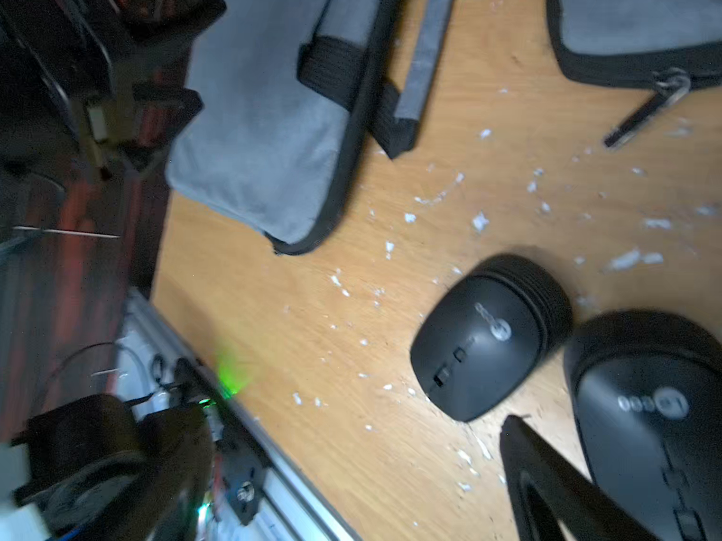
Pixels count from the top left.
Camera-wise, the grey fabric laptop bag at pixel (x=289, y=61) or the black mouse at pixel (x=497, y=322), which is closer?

the black mouse

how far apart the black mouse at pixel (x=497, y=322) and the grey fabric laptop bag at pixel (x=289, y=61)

24.4 centimeters

